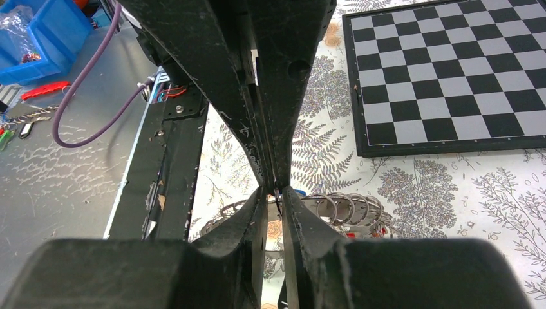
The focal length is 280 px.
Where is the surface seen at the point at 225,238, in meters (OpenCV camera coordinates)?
(-0.014, 0.023, 0.079)

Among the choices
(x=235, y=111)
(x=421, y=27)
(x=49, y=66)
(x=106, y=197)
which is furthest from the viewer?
(x=49, y=66)

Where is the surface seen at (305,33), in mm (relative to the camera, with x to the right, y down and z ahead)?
(9, -36, 81)

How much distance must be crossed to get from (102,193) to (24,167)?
0.690 ft

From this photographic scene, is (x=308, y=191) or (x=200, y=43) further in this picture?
(x=308, y=191)

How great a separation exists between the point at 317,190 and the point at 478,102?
0.792ft

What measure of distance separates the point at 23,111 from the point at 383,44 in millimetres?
752

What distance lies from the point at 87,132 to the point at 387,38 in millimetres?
569

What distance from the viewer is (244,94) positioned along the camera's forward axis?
0.105 meters

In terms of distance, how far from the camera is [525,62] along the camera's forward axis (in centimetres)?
38.2

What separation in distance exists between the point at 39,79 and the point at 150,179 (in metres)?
0.491

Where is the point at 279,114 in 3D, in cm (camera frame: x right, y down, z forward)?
(0.1, -1.7, 11.1)

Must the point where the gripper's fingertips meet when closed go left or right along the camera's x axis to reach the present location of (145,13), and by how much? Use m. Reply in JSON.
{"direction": "left", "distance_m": 0.032}

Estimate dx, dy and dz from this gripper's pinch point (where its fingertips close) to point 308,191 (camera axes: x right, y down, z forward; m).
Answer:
(0.044, 0.026, 0.219)

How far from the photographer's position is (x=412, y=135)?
14.09 inches

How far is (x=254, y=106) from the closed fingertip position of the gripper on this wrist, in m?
0.055

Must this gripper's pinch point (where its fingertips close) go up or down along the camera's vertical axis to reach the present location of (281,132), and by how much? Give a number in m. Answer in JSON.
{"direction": "up", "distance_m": 0.029}

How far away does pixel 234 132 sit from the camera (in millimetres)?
118

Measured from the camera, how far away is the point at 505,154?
13.39 inches

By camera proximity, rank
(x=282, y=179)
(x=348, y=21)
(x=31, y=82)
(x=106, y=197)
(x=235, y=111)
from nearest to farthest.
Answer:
(x=235, y=111) → (x=282, y=179) → (x=106, y=197) → (x=348, y=21) → (x=31, y=82)

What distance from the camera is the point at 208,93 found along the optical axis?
4.01 inches

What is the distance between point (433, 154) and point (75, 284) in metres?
0.400

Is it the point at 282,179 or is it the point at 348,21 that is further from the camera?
the point at 348,21

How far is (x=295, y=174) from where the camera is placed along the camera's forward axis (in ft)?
1.267

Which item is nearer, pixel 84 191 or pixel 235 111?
pixel 235 111

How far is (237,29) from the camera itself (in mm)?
87

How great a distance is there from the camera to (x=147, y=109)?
1.725ft
